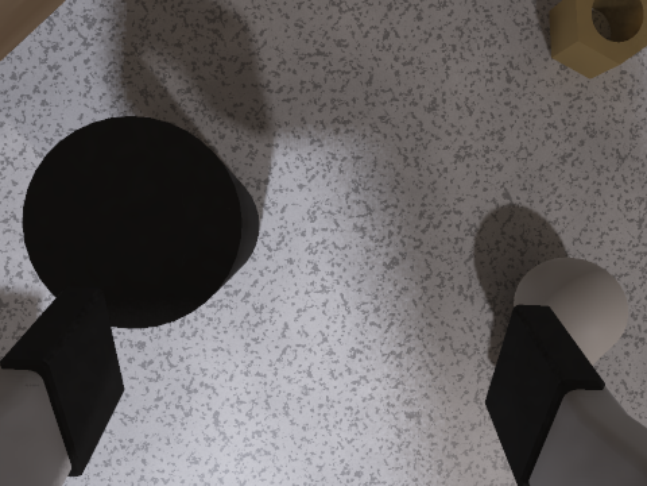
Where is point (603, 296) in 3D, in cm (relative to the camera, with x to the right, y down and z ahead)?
(9.3, 1.8, 15.1)

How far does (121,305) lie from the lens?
97 mm

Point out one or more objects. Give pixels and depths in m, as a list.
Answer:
- cylinder [138, 219]: 0.097 m
- bulb [578, 301]: 0.152 m
- nut [588, 45]: 0.168 m

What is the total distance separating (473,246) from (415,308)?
34 mm

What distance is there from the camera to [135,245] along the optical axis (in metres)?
0.097

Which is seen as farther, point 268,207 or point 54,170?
point 268,207

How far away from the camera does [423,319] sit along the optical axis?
0.183 m

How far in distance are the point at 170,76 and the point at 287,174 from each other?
5.7 cm

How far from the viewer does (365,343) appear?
0.181 metres

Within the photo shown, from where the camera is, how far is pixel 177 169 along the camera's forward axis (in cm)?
9.7

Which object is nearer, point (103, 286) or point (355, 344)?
point (103, 286)

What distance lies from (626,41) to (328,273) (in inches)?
5.53

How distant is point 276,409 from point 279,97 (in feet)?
0.396

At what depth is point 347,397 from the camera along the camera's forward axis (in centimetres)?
18.1

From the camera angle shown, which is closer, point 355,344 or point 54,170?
point 54,170

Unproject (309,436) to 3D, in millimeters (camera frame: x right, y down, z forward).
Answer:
(-6, 76, 180)

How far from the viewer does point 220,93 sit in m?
0.173

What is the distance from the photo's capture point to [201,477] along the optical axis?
177mm
